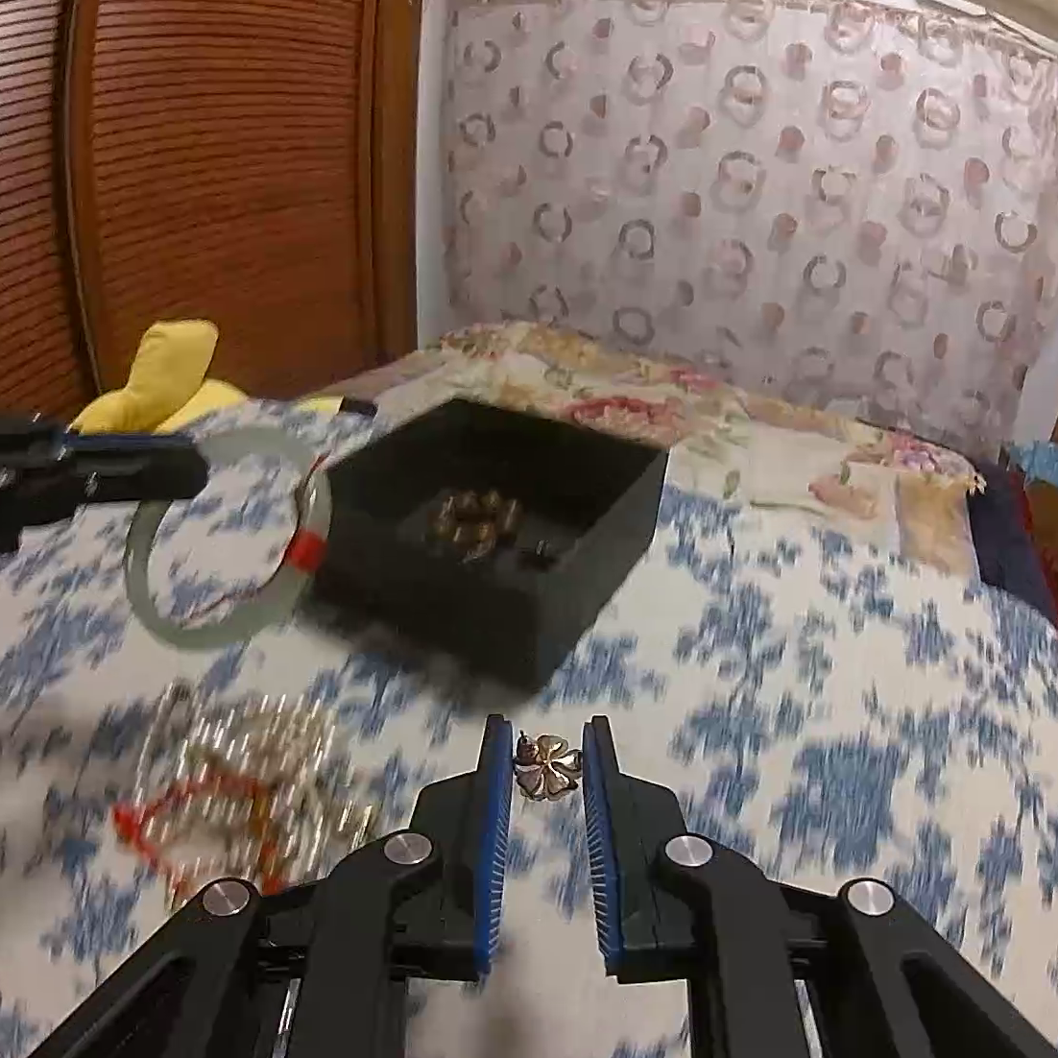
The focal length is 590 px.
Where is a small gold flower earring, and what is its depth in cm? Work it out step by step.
Position in the image: (547, 767)
Edges: (543, 800), (550, 735)
Apparent size = √((550 - 543)² + (800 - 735)²) = 65 px
Physical size ≈ 1.5 cm
Distance = focal length × physical size / apparent size = 590 × 1.5 / 65 = 13.6 cm
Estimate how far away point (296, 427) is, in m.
0.42
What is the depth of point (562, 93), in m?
1.52
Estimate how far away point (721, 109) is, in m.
1.39
